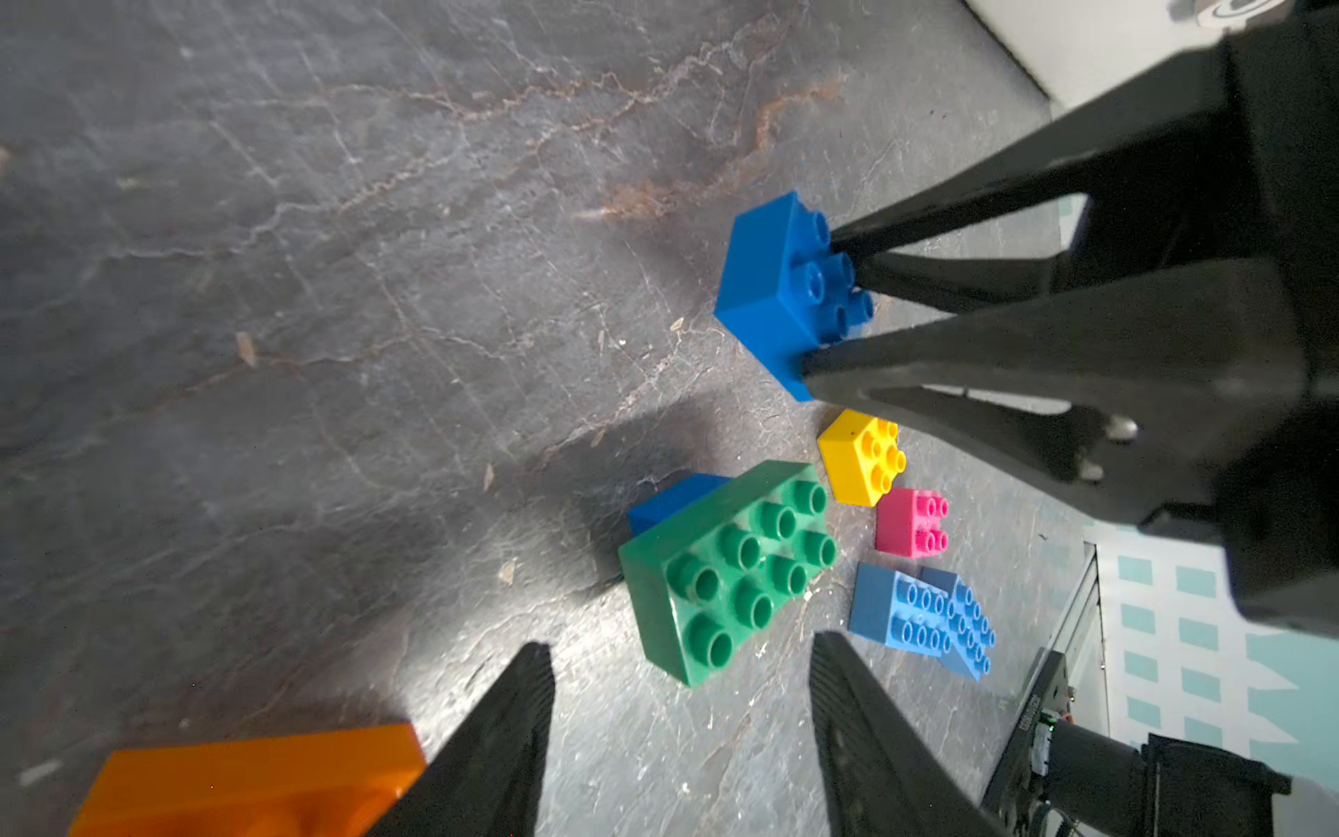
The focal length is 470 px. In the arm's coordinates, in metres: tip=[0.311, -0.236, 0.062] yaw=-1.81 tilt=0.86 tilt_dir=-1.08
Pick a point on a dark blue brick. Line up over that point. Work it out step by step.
Dark blue brick: at (673, 496)
Going straight down, the gripper lands at: (562, 606)
Offset right in the picture ≈ 0.033 m
Offset up in the picture ≈ 0.026 m
Picture right, in the arm's axes = (cos(yaw), sin(yaw)) = (cos(-1.81), sin(-1.81)) = (-0.237, -0.972)
Picture up, in the arm's axes = (-sin(yaw), cos(yaw)) = (0.972, -0.237)
Move = offset right · picture right + offset up · picture up = 0.033 · (-0.237, -0.972) + 0.026 · (0.972, -0.237) = (0.017, -0.038) m
Goal = tip + move = (0.311, -0.236) + (0.017, -0.038) = (0.328, -0.274) m
Length of the move = √(0.017² + (-0.038)²) = 0.042 m
Lined up before moving (within 0.02 m)? 0.042 ≥ 0.02, so no
